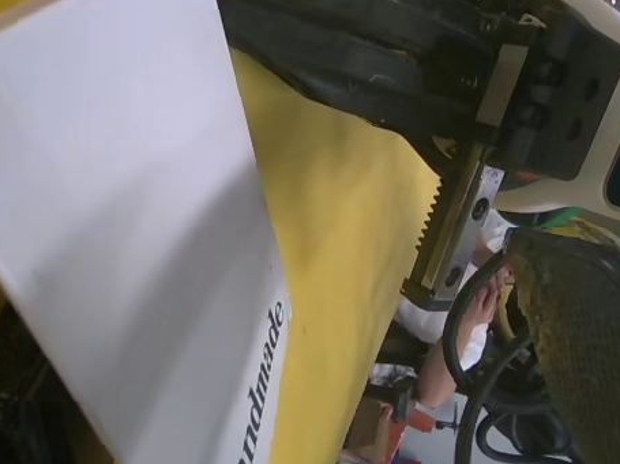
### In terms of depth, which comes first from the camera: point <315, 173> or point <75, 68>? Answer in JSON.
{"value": "point <75, 68>"}

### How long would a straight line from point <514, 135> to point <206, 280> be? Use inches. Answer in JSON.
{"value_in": 3}

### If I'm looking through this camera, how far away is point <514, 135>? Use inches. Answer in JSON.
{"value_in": 5}

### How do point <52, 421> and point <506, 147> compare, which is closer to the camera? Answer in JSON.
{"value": "point <52, 421>"}

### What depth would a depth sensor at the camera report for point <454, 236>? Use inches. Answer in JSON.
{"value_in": 6}

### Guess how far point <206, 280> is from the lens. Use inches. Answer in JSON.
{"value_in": 3}

